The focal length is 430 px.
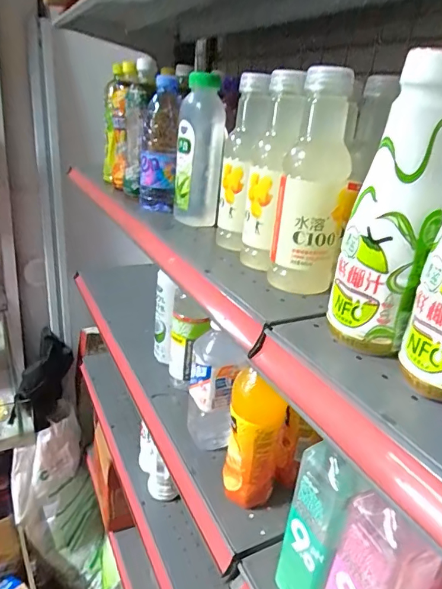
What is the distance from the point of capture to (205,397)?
1.868 ft

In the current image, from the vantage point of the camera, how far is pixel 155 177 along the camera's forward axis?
0.677m

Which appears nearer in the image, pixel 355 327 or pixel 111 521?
pixel 355 327

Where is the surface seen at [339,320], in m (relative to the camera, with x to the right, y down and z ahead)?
(0.089, 0.019, 0.326)

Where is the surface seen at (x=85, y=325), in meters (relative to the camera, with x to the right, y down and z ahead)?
(-0.445, 0.102, 1.420)

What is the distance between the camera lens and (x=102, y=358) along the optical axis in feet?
4.281

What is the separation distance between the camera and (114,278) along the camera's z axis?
4.224 feet

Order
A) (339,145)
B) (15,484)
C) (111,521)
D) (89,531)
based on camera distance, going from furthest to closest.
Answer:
(89,531) > (15,484) > (111,521) > (339,145)

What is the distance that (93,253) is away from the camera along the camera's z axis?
126.3cm

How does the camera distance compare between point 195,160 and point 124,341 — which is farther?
point 124,341

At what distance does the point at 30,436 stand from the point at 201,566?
734 mm

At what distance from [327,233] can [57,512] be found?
129.6cm

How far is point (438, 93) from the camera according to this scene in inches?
10.46

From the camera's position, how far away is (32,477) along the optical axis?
128.2 centimetres

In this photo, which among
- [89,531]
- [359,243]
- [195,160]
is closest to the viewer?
[359,243]

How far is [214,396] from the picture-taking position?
571 millimetres

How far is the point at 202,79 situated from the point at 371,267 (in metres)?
0.422

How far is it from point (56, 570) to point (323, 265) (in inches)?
54.18

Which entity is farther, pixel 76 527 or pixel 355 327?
pixel 76 527

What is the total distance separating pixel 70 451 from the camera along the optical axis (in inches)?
52.22

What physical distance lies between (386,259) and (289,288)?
0.482ft

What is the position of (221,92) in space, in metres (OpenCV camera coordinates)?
(0.000, -0.282, 0.608)

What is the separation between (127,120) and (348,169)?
1.550 feet
